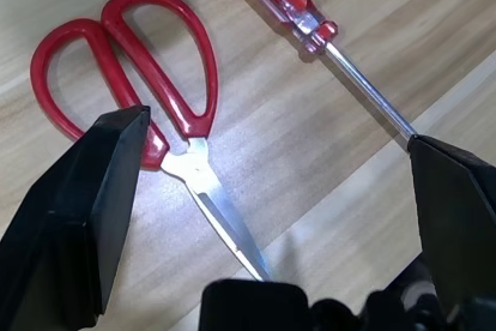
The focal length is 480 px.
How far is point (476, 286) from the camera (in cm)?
8.9
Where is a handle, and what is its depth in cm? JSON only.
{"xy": [195, 126], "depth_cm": 23.1}
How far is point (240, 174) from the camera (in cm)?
23.0
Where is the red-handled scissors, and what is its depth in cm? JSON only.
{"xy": [189, 166], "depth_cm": 22.6}
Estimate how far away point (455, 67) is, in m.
0.264
